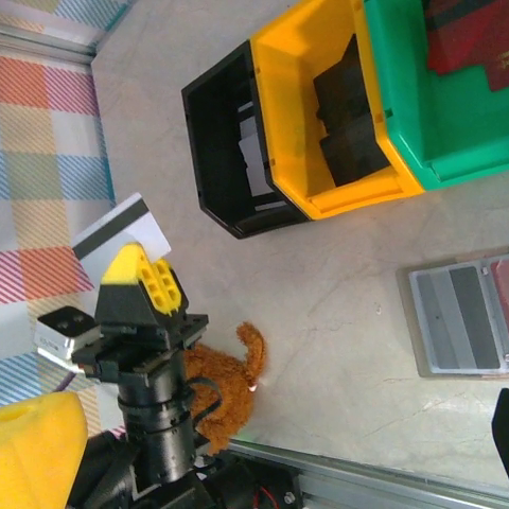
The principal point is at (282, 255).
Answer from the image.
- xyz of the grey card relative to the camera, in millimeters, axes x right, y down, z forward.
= 155, 51, 349
